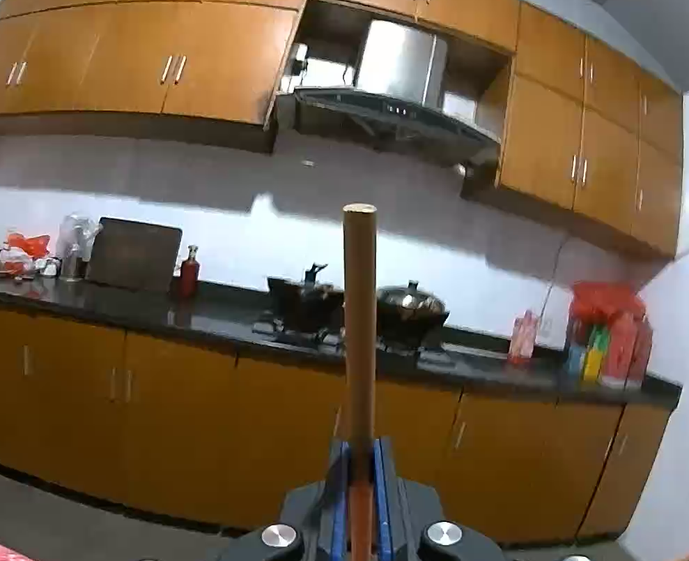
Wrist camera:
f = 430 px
Can you tell me whether the spot at [632, 36] or the spot at [661, 548] is closer to the camera? -> The spot at [661, 548].
Checking: how far is the spot at [334, 486] from my camera right now (feet)? -> 0.3 ft.
Camera-to-spot at [255, 164] range (feet)? -> 6.0 ft.
how far between the spot at [576, 349] and the spot at [398, 104]
[feet] -> 4.6 ft.
Identify whichever of the spot at [398, 104] and the spot at [576, 349] lies farther from the camera. -> The spot at [576, 349].
What distance is the spot at [497, 56] from the camera at (feet)? -> 5.3 ft.
